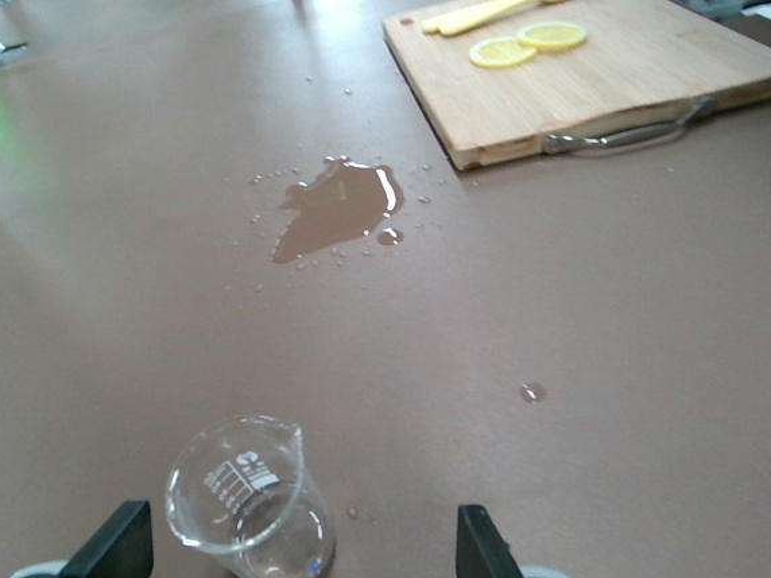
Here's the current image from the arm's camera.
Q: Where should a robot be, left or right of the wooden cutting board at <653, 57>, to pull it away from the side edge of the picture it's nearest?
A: Left.
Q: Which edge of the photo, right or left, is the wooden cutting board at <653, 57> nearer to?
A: Right.
